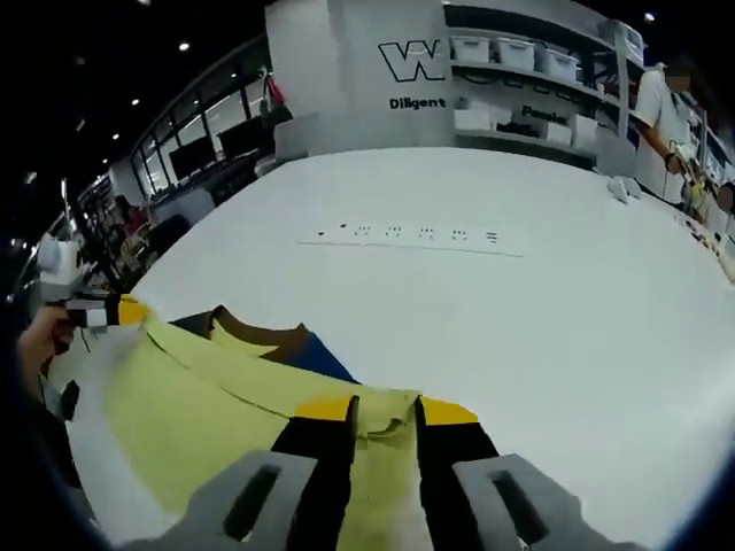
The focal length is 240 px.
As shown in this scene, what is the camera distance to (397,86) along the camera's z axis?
5.584 ft

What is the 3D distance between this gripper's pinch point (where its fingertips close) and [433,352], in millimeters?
54

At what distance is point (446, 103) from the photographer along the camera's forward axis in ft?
5.676

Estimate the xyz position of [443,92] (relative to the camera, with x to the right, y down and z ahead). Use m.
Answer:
(0.579, -1.815, 1.654)

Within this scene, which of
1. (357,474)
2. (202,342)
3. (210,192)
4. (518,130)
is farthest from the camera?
(210,192)

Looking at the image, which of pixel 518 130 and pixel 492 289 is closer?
pixel 492 289

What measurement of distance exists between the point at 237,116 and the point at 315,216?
3716 millimetres

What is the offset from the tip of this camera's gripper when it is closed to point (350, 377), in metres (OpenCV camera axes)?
(-0.033, 0.007, 0.033)

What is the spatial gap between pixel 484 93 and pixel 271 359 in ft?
8.240

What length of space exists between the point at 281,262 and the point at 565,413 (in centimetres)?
33.4

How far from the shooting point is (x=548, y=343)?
6.30 inches

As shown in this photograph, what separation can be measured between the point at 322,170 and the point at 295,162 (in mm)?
311

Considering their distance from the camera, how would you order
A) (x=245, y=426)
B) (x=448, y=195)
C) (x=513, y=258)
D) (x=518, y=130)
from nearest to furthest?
(x=245, y=426), (x=513, y=258), (x=448, y=195), (x=518, y=130)

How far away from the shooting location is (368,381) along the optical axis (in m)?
0.164

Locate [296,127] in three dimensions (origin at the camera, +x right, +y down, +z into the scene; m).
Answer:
(-0.741, -1.401, 1.694)

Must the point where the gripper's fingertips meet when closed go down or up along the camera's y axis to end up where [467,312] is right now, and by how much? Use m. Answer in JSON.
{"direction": "up", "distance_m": 0.034}

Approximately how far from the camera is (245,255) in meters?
0.323

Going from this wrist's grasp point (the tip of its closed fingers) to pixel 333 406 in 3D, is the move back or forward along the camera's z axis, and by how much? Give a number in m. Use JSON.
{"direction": "back", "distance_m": 0.037}

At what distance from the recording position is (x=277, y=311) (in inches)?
8.94

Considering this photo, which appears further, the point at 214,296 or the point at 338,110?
the point at 338,110

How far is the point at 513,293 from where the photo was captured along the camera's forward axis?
0.205 m

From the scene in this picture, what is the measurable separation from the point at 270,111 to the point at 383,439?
2589 mm

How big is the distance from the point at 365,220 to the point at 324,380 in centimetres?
24.9

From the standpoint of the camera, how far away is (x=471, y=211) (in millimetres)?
331

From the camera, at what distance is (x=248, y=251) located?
32.9 cm

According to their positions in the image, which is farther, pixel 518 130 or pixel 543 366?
pixel 518 130

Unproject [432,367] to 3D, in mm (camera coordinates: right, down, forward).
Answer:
(37, 58, 165)
